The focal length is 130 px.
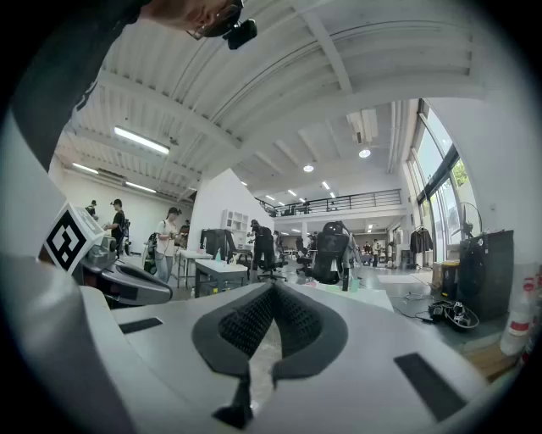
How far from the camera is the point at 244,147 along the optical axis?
86.08 inches

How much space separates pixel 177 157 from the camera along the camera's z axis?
2654 millimetres

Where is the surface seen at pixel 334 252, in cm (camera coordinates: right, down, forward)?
(86.1, 47.3, 168.0)

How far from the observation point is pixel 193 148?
2412 mm

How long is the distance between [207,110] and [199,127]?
0.306 meters

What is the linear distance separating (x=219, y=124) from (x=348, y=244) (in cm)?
288.7

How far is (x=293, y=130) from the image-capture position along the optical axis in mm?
1642

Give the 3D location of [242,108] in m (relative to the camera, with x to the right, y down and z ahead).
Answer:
(-0.454, -1.653, 1.543)

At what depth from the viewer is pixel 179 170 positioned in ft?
10.070

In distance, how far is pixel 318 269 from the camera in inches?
66.71

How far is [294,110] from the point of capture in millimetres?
1507

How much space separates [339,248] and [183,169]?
423.1cm

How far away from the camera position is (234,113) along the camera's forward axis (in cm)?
162.8

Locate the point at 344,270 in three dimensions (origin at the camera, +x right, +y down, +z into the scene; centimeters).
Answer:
(56.2, 41.2, 89.8)

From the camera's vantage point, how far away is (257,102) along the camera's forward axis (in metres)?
1.461

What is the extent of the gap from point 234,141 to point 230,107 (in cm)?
66.6
